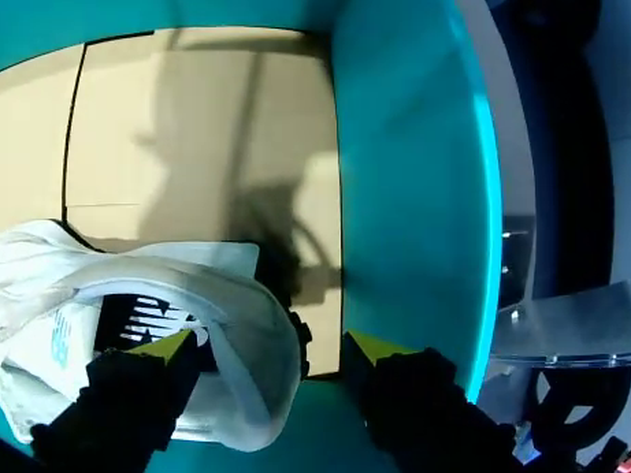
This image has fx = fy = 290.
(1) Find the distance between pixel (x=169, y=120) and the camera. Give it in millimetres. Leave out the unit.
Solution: 176
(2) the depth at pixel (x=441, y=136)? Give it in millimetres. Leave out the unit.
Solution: 105
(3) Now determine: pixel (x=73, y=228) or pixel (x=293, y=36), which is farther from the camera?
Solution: pixel (x=293, y=36)
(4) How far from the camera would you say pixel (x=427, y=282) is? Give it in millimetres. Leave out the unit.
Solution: 120
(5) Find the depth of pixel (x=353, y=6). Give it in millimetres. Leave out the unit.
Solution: 152
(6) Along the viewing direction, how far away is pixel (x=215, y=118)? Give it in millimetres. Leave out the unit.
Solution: 185
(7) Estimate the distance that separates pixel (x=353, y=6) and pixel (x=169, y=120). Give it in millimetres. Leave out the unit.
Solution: 156
